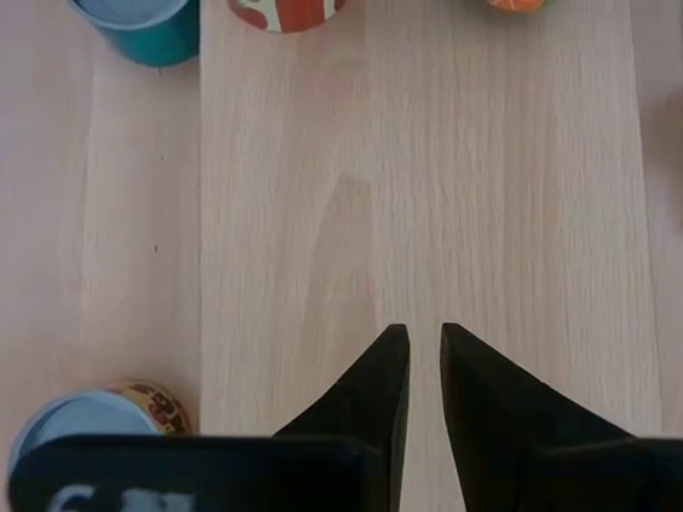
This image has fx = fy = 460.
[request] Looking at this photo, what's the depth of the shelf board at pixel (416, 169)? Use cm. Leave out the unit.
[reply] 19.7
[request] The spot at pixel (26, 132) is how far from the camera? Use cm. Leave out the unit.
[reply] 24.6
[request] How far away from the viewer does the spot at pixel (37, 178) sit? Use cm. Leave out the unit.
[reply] 24.4
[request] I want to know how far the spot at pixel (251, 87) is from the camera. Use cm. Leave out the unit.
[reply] 20.1
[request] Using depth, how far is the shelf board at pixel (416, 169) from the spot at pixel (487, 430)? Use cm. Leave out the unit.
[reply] 14.4
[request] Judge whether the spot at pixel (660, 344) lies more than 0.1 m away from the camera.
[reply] yes
